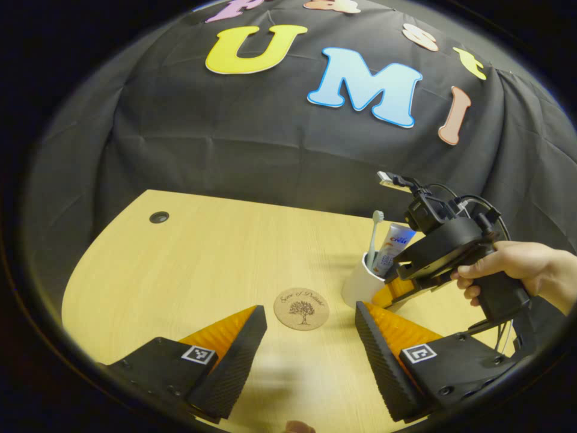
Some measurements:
Query: Hey, which is nearer the camera, the cup located at (358,287) or point (407,287)? Tell me briefly.
Result: The nearer one is point (407,287).
Query: Which has more distance from the camera: the round cork coaster located at (301,308) or point (215,252)? Tell me briefly.
Result: Point (215,252) is further.
Query: For the log: distance between point (201,325) and the cup located at (358,287) in inches? Roughly is fine. Tell me briefly.
Result: It's about 11 inches.
Query: Tell me the distance from the viewpoint to point (427,166). (in inches) Roughly is fine. Tell me briefly.
Result: Depth: 27 inches.
Query: Looking at this photo, what's the depth of point (208,95) in inches? Roughly is fine. Tell me briefly.
Result: It's 21 inches away.
Query: Which has the larger depth value, point (201,325) or point (169,245)? Tell me briefly.
Result: Probably point (169,245).
Query: Give me the range from the camera to point (167,175). (in inches) Roughly is fine. Tell me briefly.
Result: The depth is 28 inches.
Query: Estimate the true distance between point (427,166) and the round cork coaster located at (301,308). (in inches) Roughly is fine. Tell me briefly.
Result: They're about 33 inches apart.
